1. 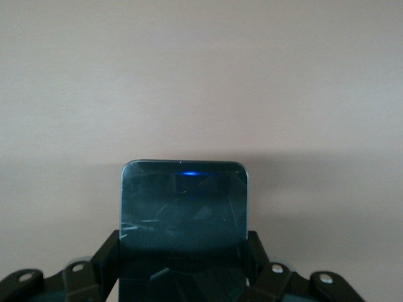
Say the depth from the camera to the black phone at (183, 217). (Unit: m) 0.142
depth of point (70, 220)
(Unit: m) 0.205
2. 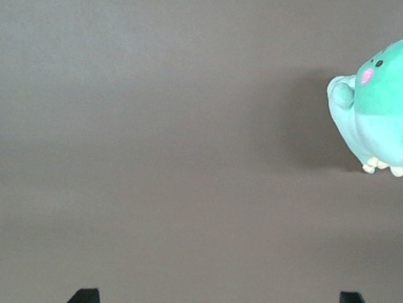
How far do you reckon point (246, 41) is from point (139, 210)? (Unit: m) 0.282
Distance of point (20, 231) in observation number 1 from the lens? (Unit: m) 0.204
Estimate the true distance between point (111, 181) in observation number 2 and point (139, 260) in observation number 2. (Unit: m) 0.122
